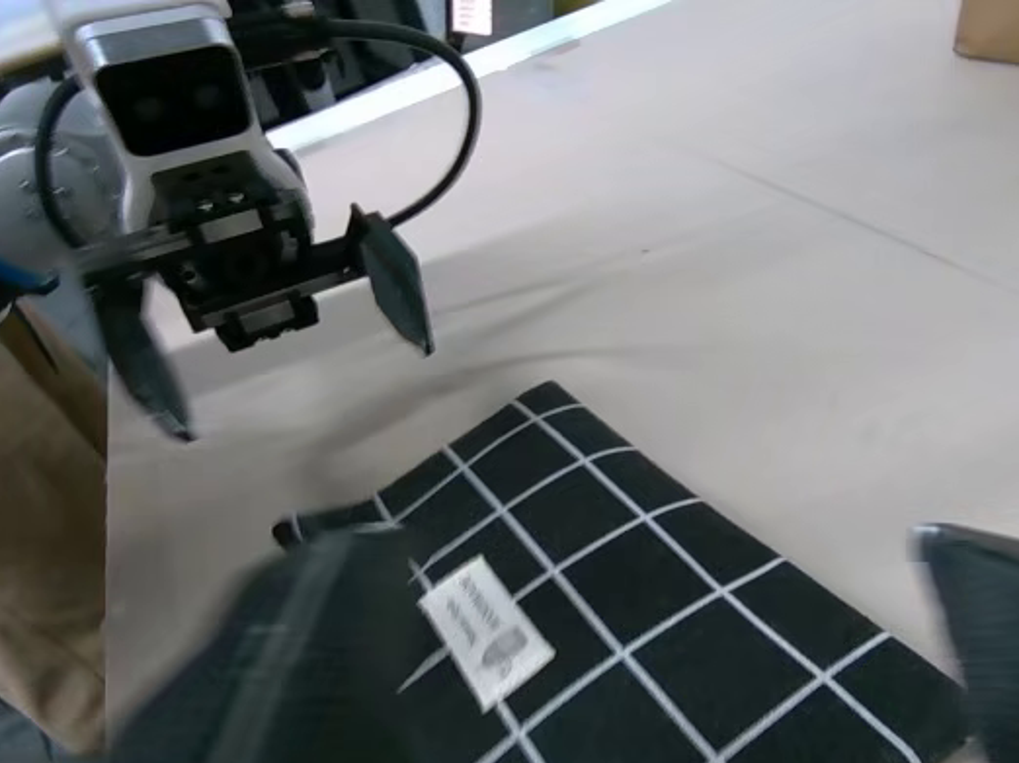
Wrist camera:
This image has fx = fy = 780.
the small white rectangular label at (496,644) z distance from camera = 23.6 centimeters
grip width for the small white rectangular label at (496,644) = 2.4 centimeters
